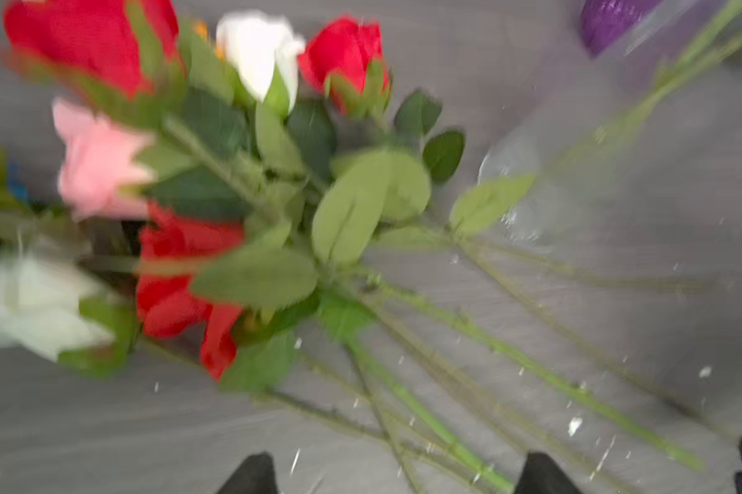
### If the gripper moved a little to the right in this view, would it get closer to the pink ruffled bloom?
No

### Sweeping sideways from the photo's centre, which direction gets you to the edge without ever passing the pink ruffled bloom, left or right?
Right

